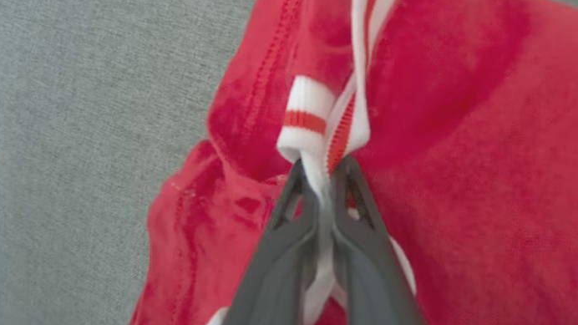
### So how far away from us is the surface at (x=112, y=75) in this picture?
7.4 inches

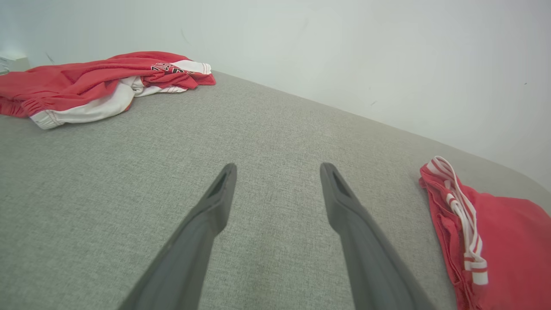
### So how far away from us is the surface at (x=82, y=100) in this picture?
8.4 inches

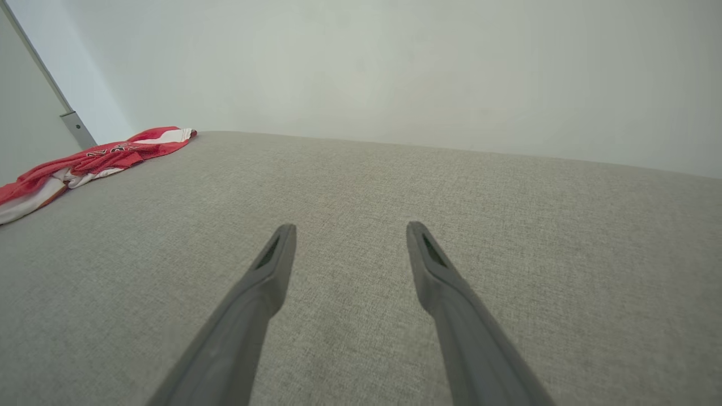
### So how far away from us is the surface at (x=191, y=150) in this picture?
16.0 inches

